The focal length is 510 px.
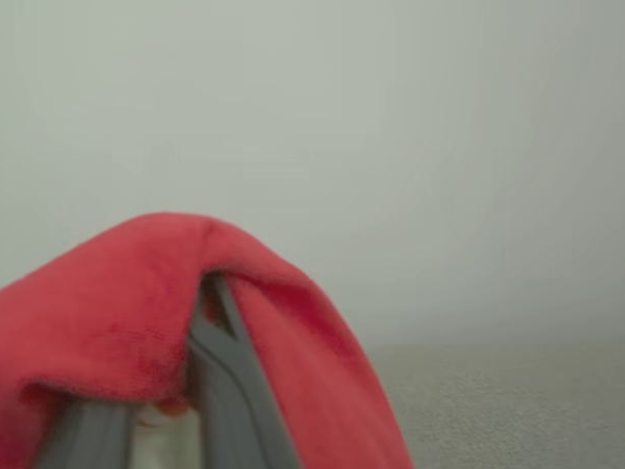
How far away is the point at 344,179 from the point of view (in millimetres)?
670

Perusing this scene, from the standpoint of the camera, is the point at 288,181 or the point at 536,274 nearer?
the point at 288,181

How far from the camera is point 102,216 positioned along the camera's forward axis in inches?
23.88

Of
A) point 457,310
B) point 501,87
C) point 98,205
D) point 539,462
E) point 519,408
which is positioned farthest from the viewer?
point 457,310

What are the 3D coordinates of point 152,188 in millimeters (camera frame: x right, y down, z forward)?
(-200, -59, 613)

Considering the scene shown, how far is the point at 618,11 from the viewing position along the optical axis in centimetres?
67.3

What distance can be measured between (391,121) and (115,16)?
0.35 meters

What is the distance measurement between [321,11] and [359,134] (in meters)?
0.15

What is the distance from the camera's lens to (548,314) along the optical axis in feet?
2.67

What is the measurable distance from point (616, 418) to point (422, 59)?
420 millimetres

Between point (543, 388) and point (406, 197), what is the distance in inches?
12.77

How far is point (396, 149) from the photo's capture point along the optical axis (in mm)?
673

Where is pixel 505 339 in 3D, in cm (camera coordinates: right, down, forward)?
(26.8, 15.1, 81.4)

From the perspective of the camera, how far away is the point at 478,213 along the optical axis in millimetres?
730

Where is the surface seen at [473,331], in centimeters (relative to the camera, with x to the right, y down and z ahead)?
(22.1, 13.9, 79.6)

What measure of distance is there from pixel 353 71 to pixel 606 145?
0.34 m

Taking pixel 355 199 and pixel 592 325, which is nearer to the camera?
pixel 355 199

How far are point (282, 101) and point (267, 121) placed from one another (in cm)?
3.0

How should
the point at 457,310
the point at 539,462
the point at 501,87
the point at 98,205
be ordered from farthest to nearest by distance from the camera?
the point at 457,310
the point at 501,87
the point at 98,205
the point at 539,462

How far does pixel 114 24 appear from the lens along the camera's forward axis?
21.25 inches

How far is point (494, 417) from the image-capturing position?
39.1 cm

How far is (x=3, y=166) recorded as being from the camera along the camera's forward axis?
0.56m
